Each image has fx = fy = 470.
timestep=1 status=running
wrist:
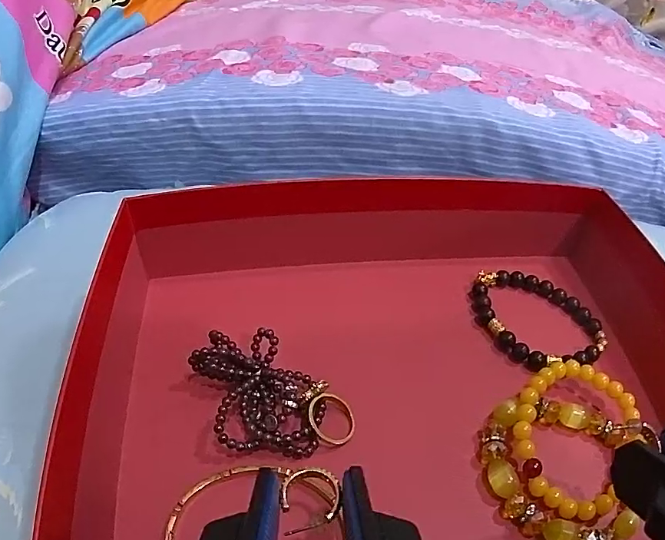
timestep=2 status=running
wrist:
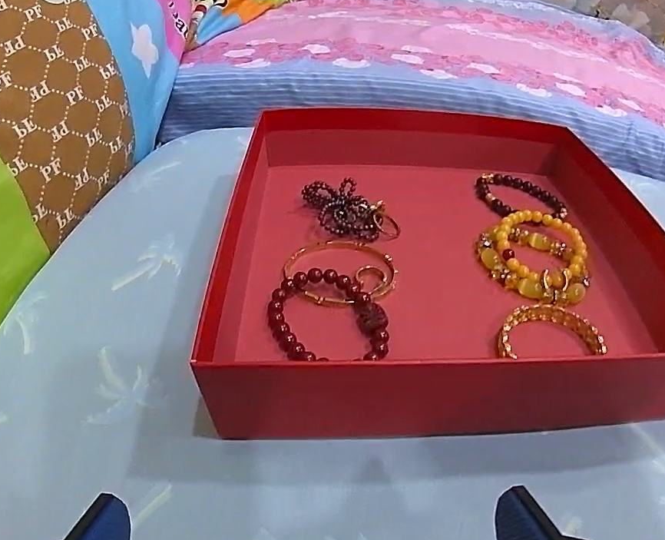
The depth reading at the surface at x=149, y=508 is 15.6 cm.
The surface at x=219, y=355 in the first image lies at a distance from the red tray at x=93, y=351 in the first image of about 4.8 cm.
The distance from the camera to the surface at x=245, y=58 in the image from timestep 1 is 37.3 cm.
